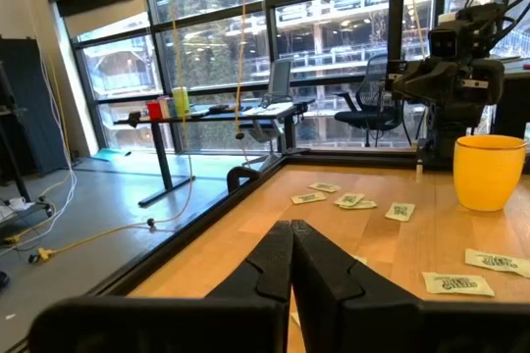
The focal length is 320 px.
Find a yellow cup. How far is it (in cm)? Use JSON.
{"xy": [490, 155], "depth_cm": 44.9}
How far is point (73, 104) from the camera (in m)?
4.340
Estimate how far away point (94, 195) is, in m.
3.412
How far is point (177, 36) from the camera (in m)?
3.594
